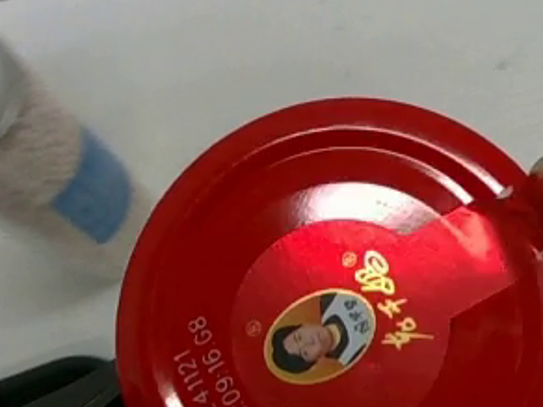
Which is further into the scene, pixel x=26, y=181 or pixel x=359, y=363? pixel x=26, y=181
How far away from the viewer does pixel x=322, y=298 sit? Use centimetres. ~10.1 cm
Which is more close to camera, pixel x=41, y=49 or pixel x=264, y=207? pixel x=264, y=207
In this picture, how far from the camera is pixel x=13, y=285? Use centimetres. ~41.2 cm
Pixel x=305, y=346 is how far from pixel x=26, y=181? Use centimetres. ~22.7 cm
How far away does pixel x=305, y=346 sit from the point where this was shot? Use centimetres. ~9.9 cm
